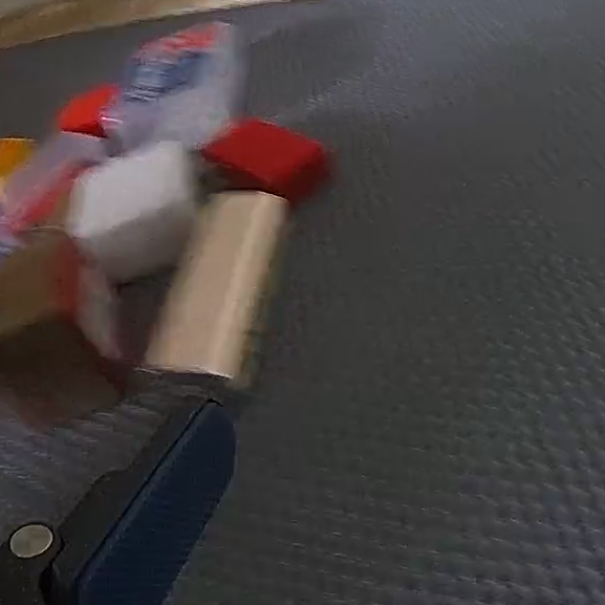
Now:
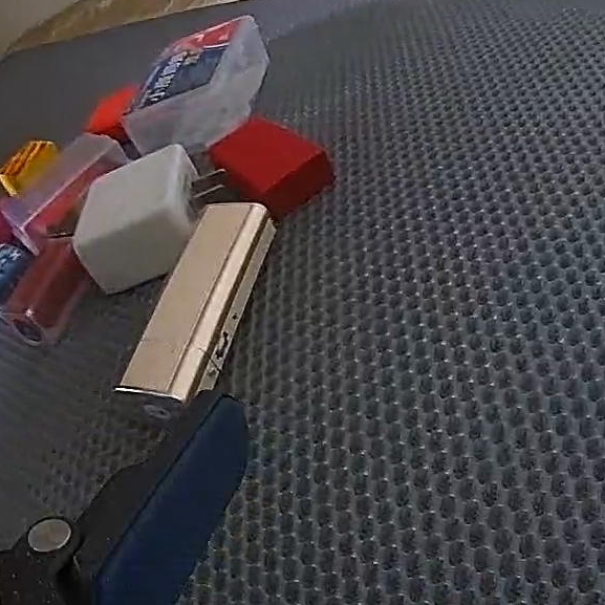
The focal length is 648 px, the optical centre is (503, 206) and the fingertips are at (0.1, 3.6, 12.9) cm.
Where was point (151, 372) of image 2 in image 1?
[183, 353]
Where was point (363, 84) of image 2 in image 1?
[345, 90]
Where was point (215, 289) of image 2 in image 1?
[235, 275]
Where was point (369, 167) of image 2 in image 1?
[362, 166]
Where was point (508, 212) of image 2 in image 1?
[499, 213]
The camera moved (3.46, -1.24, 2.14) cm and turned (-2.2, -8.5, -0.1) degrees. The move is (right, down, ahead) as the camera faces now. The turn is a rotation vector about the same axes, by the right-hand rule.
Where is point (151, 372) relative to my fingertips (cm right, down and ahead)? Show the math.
In image 1: (183, 353)
Lens distortion: too large to triangulate
Depth ~ 17.9 cm
Right of the camera ~ -11.2 cm
Down from the camera ~ 5.3 cm
From the fingertips = (right, down, depth) - fingertips = (-11.2, 5.3, 17.9) - (0.1, 3.6, 12.9) = (-11.3, 1.7, 5.0) cm
Would closing now pinch that exact spot? no
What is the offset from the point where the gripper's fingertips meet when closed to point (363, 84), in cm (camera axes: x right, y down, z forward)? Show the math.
In image 1: (345, 90)
Lens distortion: small
Without the rotation = (345, 90) rotated by (2.2, 8.5, 0.1) degrees = (443, 67)
Parallax in x = 443 - 363 = 80 px
Pixels from centre = 443 - 503 = -60 px
Depth = (focal length * move right - pixels from centre * move ahead) / parallax = (648 * 3.46 - (-60) * 2.14) / 80 = (2242.08 - (-128.4)) / 80 = 2370.48 / 80 = 29.6 cm
Right of the camera ~ -6.6 cm
Down from the camera ~ -5.7 cm
From the fingertips = (right, down, depth) - fingertips = (-6.6, -5.7, 29.6) - (0.1, 3.6, 12.9) = (-6.7, -9.3, 16.7) cm
Would closing now pinch that exact spot? no
